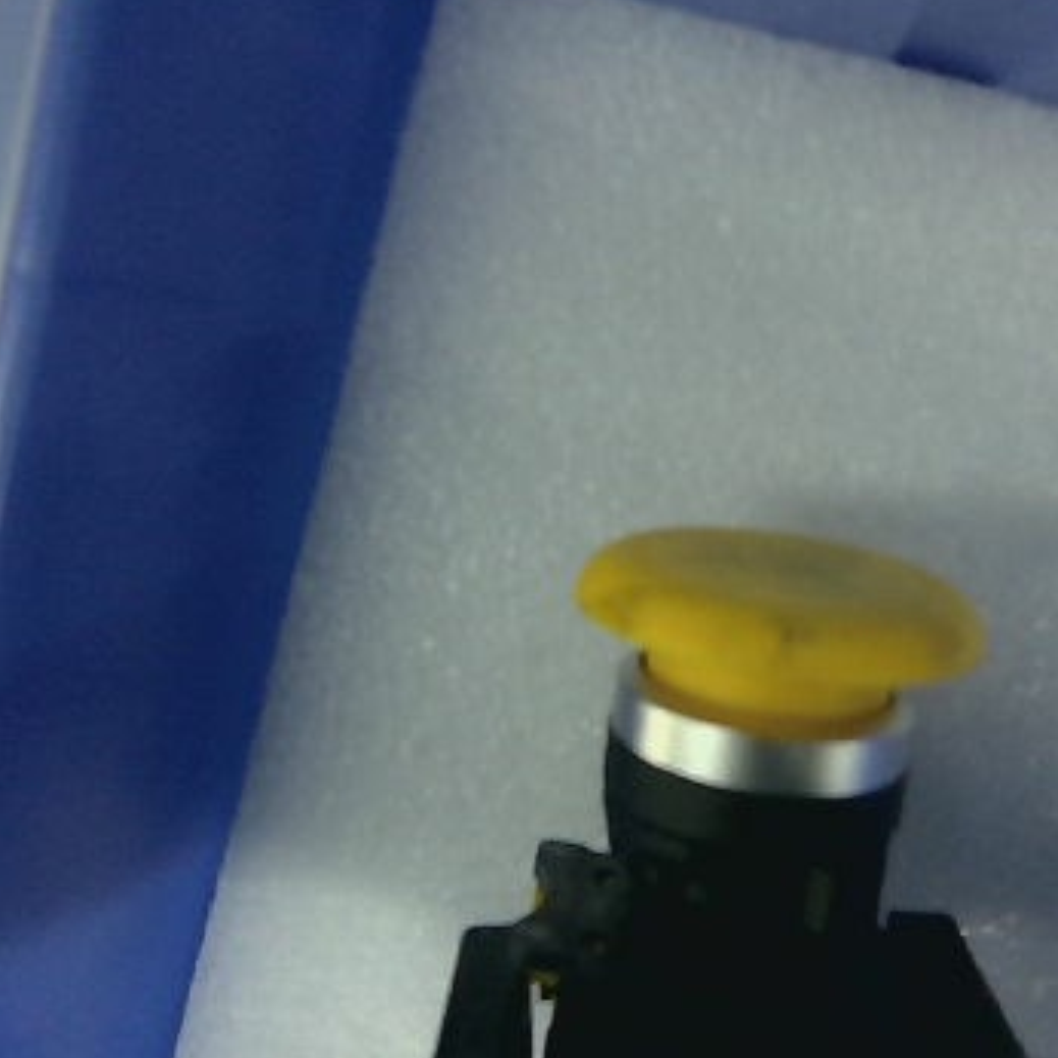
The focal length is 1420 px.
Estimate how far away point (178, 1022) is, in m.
0.18
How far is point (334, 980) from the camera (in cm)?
17.6
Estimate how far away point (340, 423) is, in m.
0.17
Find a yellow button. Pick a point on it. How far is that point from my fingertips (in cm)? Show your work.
Where the fingertips would meet: at (702, 1009), depth ~ 16.0 cm
Yellow button: at (778, 634), depth ~ 12.8 cm
Ahead = object depth - fingertip depth = 12.8 - 16.0 = -3.2 cm
Right of the fingertips ~ 0.4 cm
Down from the fingertips ~ -4.5 cm
Straight-line distance = sqrt(ahead**2 + right**2 + down**2) = sqrt((-3.2)**2 + 0.4**2 + (-4.5)**2) = 5.5 cm
